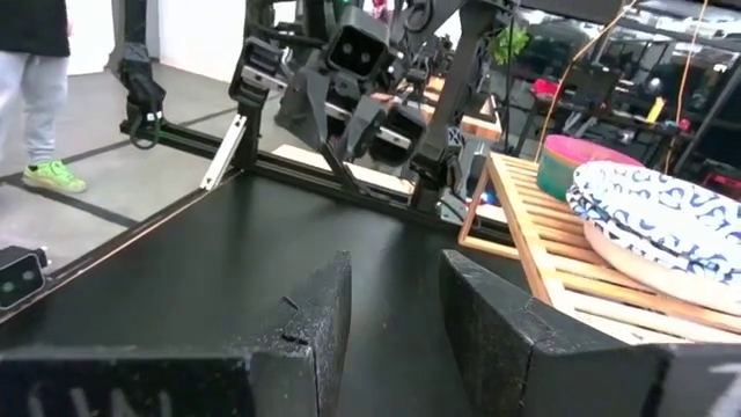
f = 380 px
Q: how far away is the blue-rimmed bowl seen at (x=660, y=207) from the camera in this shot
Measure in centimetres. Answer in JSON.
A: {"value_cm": 39.9}
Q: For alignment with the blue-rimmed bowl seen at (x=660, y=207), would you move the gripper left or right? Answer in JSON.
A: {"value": "right"}
